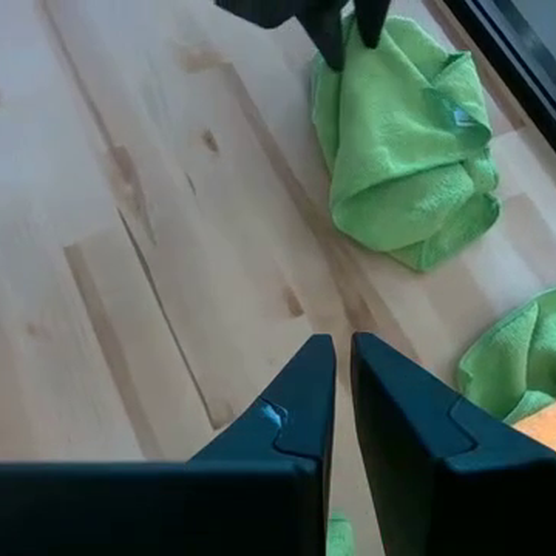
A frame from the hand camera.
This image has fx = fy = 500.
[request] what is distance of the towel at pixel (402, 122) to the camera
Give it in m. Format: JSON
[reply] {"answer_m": 0.36}
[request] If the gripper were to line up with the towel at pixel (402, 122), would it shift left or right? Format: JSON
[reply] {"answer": "right"}
